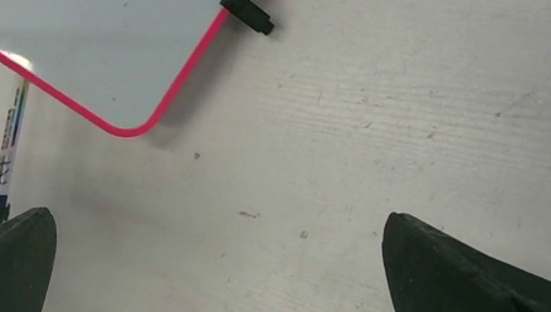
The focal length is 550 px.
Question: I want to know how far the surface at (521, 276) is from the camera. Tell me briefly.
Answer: In this image, the depth of the surface at (521, 276) is roughly 9.8 cm.

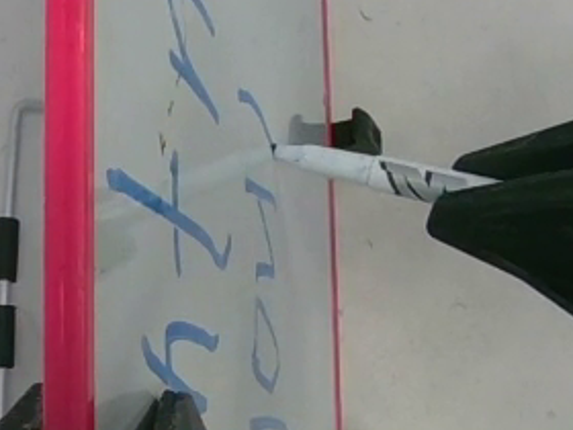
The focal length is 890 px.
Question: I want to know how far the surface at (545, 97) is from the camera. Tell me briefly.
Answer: In this image, the depth of the surface at (545, 97) is roughly 51.3 cm.

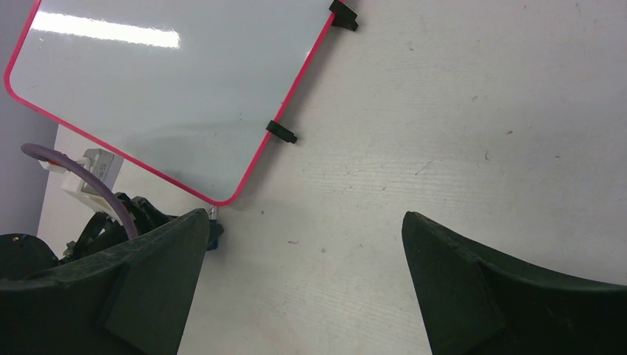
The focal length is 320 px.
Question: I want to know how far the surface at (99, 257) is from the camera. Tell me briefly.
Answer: In this image, the depth of the surface at (99, 257) is roughly 8.7 cm.

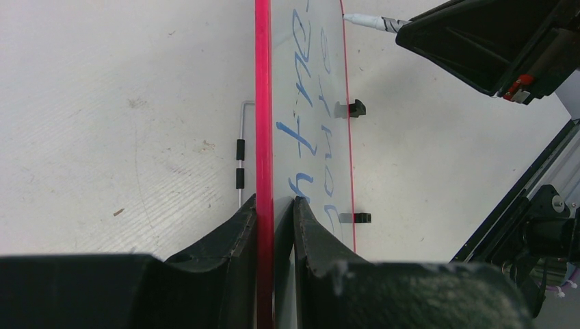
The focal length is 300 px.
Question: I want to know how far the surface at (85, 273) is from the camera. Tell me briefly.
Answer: In this image, the depth of the surface at (85, 273) is roughly 3.3 cm.

